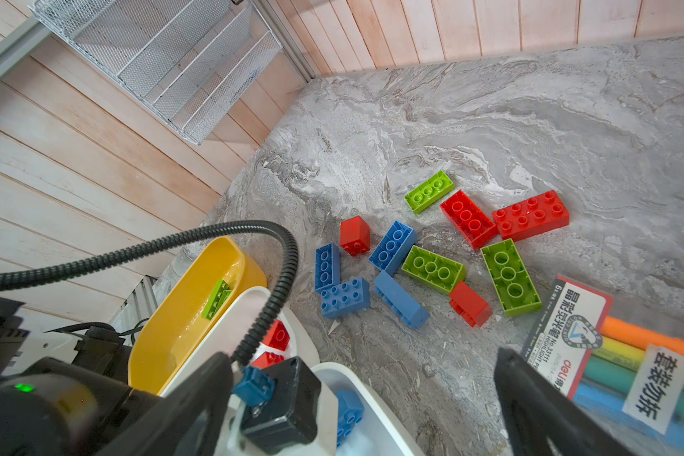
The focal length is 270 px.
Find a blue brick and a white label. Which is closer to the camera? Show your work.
Blue brick: pixel (388, 255), depth ≈ 34.3 cm
White label: pixel (663, 373), depth ≈ 18.5 cm
Depths: 18.5 < 34.3
Closer: white label
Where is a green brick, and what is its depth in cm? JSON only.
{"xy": [515, 288], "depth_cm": 25.8}
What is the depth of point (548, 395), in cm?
7.1
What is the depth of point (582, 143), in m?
0.311
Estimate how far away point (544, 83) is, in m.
0.383
